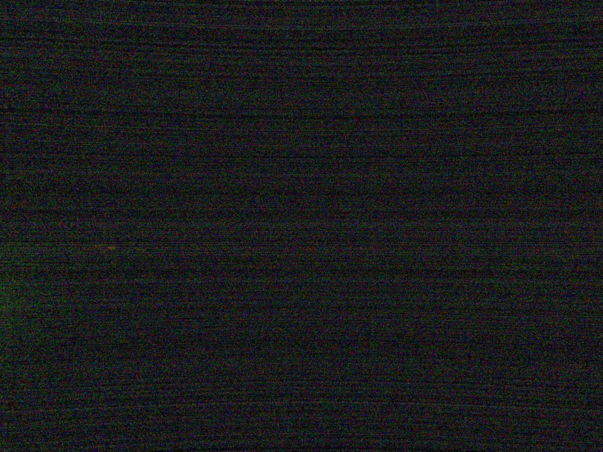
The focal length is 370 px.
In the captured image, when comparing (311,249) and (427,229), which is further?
(311,249)

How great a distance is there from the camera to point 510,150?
1581cm

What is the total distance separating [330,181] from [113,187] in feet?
68.1

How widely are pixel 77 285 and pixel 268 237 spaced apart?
1026cm

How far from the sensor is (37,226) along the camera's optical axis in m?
33.6

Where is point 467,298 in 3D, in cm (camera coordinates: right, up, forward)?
(385, -161, 845)

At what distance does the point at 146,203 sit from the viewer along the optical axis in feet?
89.4

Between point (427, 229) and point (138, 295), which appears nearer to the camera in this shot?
point (138, 295)

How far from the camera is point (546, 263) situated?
12.4m

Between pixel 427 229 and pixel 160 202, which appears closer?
pixel 427 229

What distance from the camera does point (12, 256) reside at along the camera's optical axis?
81.8 ft

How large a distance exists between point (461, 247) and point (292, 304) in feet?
28.7

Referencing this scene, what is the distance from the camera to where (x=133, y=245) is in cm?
2164

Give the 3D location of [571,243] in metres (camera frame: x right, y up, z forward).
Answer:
(9.19, -0.56, 12.32)

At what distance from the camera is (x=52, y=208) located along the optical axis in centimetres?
3126

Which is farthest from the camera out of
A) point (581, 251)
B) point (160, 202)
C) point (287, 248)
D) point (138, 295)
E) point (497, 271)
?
point (160, 202)

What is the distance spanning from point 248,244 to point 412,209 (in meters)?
9.37

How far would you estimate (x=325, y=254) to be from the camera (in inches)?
677

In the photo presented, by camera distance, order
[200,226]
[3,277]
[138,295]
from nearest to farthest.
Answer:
[138,295] < [3,277] < [200,226]

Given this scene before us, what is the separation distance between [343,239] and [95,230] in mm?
22537

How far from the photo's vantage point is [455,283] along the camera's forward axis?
11.2m

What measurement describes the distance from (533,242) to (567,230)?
3.98 feet

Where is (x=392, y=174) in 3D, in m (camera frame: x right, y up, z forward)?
(4.13, 2.23, 16.62)
